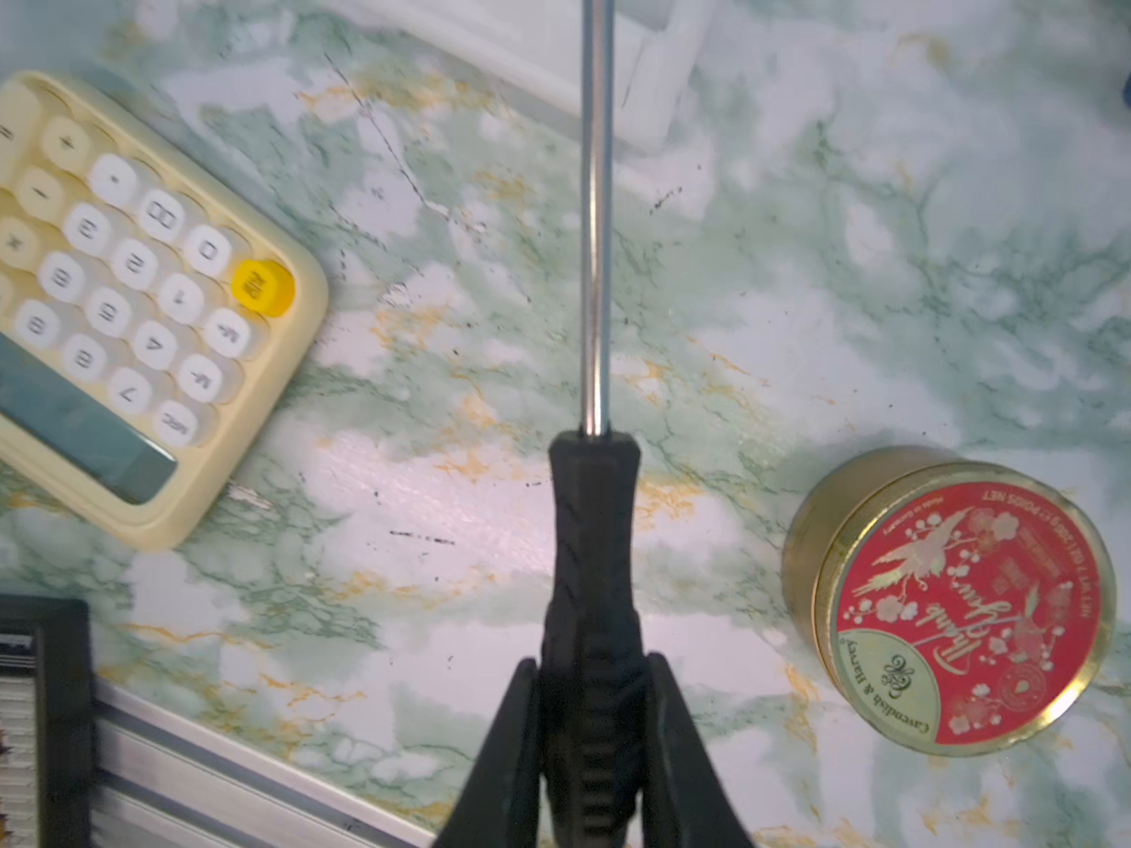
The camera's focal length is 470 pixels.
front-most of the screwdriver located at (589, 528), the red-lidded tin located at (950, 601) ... the screwdriver
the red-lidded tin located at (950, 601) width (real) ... 0.095 meters
